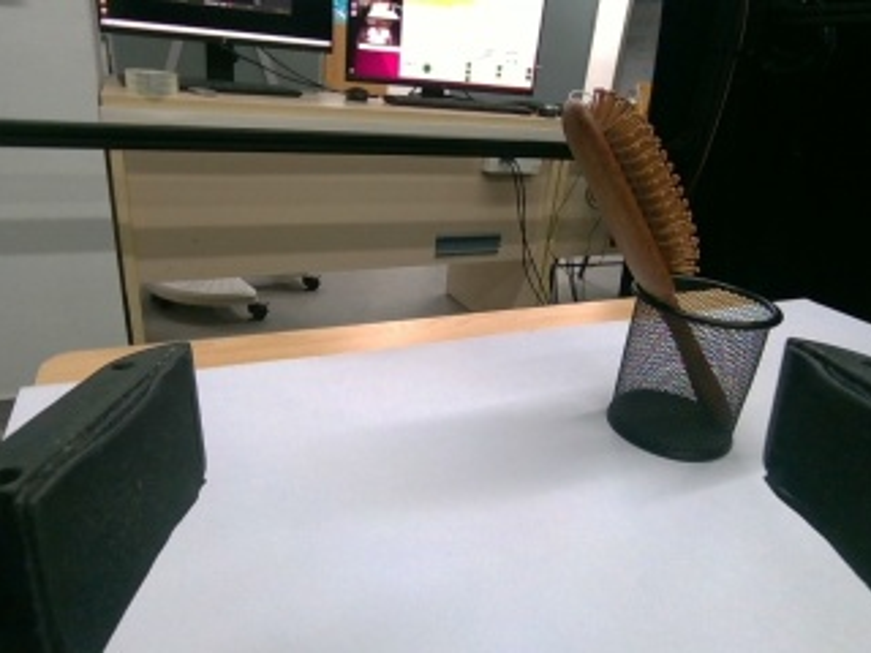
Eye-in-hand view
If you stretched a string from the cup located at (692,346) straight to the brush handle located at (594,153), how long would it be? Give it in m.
approx. 0.129 metres
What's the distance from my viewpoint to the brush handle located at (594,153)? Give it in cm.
approx. 31.5 centimetres
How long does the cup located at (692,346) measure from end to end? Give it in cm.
approx. 12.4 centimetres
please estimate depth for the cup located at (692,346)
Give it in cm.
approx. 34.9 centimetres
